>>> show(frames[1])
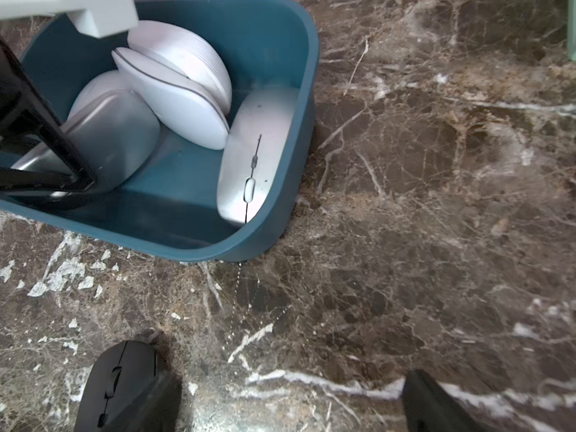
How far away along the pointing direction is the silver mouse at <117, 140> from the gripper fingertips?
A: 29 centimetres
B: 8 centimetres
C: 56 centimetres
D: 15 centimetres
D
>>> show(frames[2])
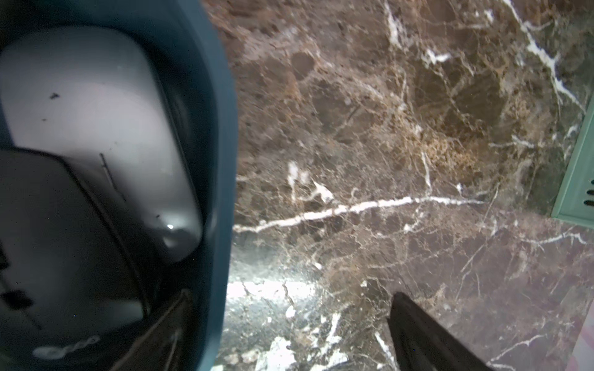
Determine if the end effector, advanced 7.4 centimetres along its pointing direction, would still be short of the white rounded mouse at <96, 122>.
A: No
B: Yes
A
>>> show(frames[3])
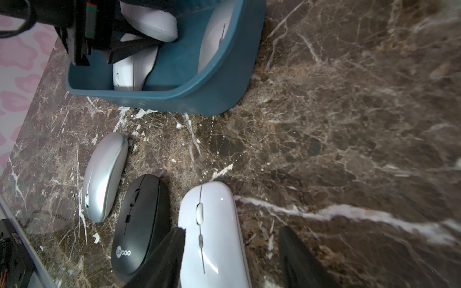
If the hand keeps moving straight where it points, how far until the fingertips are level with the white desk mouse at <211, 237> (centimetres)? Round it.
2 centimetres
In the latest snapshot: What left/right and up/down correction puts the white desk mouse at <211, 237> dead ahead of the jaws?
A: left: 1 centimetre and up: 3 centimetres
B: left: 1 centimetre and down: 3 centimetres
B
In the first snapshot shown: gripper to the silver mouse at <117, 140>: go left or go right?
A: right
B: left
B
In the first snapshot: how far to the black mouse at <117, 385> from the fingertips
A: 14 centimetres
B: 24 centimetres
A
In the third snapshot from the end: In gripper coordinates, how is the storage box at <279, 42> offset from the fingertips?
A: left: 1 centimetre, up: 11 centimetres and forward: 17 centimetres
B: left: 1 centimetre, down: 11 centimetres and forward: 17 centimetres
A
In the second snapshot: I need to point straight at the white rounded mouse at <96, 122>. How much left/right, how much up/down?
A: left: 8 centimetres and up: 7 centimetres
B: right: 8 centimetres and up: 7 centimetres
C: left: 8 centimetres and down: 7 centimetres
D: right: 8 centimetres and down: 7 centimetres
A
